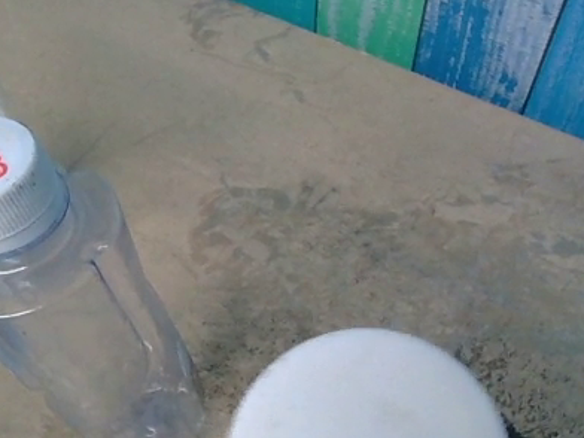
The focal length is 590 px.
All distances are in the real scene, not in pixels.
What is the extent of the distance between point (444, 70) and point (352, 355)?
1.382 feet

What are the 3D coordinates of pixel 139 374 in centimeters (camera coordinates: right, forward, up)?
(-5.4, 20.4, -5.5)

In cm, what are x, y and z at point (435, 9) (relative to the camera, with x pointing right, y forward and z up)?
(10.7, 44.1, 15.5)

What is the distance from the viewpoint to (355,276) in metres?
0.339

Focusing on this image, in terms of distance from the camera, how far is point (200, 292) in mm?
334

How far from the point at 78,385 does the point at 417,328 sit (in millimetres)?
189

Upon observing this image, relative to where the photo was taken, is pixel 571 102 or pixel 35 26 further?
pixel 35 26

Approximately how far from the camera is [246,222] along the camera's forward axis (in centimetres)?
36.7

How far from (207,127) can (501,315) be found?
0.777 ft

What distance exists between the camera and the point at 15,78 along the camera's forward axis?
18.21 inches

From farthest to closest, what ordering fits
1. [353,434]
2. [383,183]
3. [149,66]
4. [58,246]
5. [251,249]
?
1. [149,66]
2. [383,183]
3. [251,249]
4. [58,246]
5. [353,434]

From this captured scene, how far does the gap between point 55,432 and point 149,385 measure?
4.05 inches

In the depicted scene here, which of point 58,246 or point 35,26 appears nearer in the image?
point 58,246

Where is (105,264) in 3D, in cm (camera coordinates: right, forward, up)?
(-5.2, 16.5, -1.3)

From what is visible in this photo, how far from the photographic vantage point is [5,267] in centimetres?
14.9

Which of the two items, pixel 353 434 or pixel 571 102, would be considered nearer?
pixel 353 434

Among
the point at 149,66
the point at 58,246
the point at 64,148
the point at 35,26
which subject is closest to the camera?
the point at 58,246

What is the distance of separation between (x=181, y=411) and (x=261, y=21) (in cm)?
36.0

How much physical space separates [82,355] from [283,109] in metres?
0.292

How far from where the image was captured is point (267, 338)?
314mm

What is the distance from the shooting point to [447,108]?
0.434 metres

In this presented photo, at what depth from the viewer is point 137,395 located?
212 millimetres

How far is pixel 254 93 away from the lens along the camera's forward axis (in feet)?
1.469
